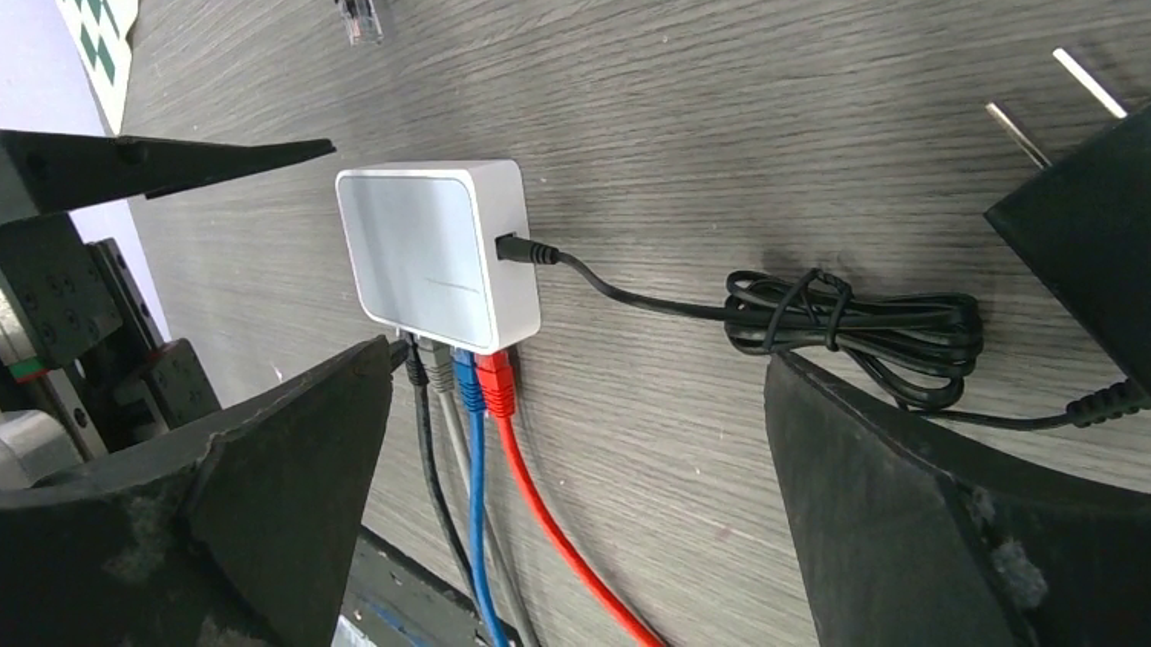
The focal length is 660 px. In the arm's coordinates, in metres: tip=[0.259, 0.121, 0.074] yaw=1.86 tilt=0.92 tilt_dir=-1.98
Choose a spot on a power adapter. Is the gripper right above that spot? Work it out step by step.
Power adapter: pixel (1113, 225)
Going straight down, the gripper lands at: (725, 289)
Offset right in the picture ≈ 0.086 m
Offset up in the picture ≈ 0.040 m
Picture right, in the arm's axes = (cos(yaw), sin(yaw)) = (cos(1.86), sin(1.86)) = (-0.285, 0.958)
Picture up, in the arm's axes = (-sin(yaw), cos(yaw)) = (-0.958, -0.285)
Move = offset right * picture right + offset up * picture up = 0.086 * (-0.285, 0.958) + 0.040 * (-0.958, -0.285) = (-0.063, 0.071) m
Goal = tip + move = (0.259, 0.121) + (-0.063, 0.071) = (0.196, 0.192) m
Length of the move = sqrt((-0.063)^2 + 0.071^2) = 0.095 m
Lined up (within 0.02 m)? 0.095 >= 0.02, so no
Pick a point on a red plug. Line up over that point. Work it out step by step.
Red plug: pixel (492, 364)
Going straight down, the gripper lands at: (725, 289)
Offset right in the picture ≈ -0.094 m
Offset up in the picture ≈ -0.053 m
Picture right, in the arm's axes = (cos(yaw), sin(yaw)) = (cos(1.86), sin(1.86)) = (-0.285, 0.958)
Picture up, in the arm's axes = (-sin(yaw), cos(yaw)) = (-0.958, -0.285)
Move = offset right * picture right + offset up * picture up = -0.094 * (-0.285, 0.958) + (-0.053) * (-0.958, -0.285) = (0.078, -0.075) m
Goal = tip + move = (0.259, 0.121) + (0.078, -0.075) = (0.337, 0.046) m
Length of the move = sqrt(0.078^2 + (-0.075)^2) = 0.108 m
Already lined up (within 0.02 m)? 0.108 >= 0.02, so no
